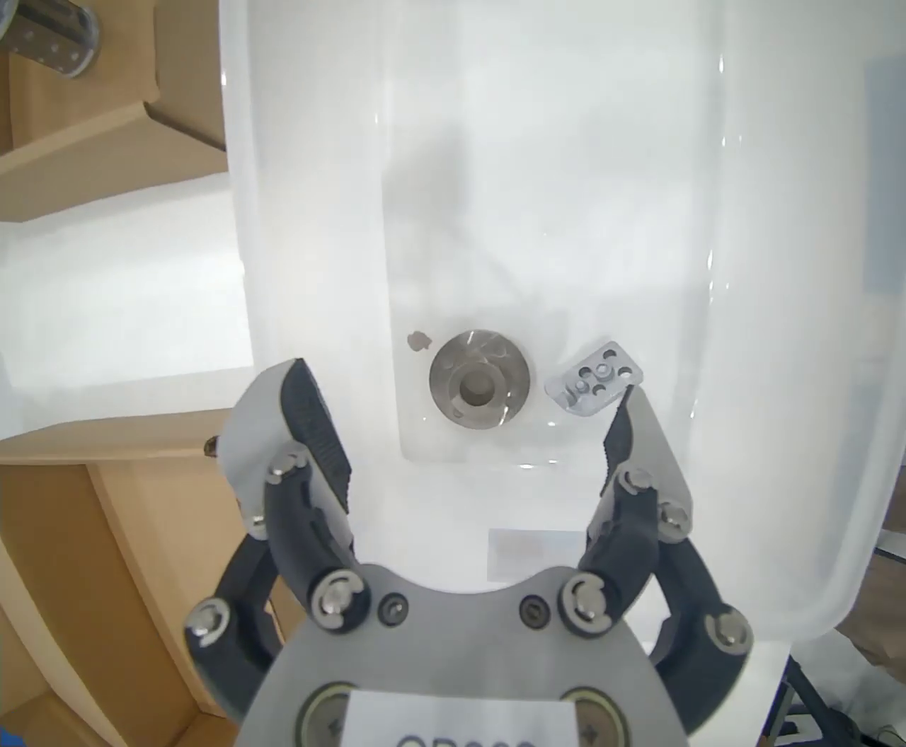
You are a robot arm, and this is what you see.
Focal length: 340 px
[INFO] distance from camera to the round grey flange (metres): 0.19
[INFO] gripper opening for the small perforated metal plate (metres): 0.03
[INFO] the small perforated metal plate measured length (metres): 0.04
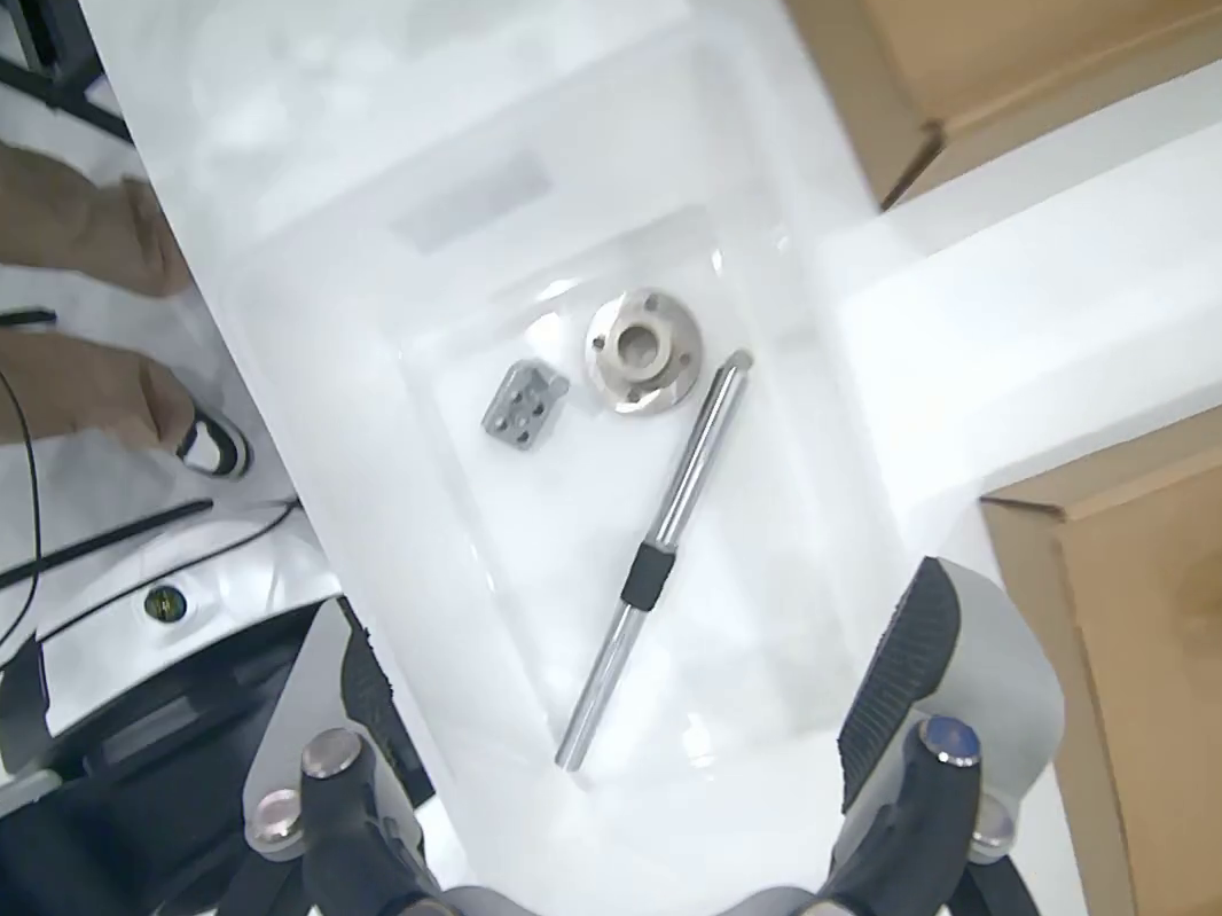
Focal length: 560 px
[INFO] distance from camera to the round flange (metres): 0.27
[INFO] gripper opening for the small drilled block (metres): 0.03
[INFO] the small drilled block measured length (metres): 0.04
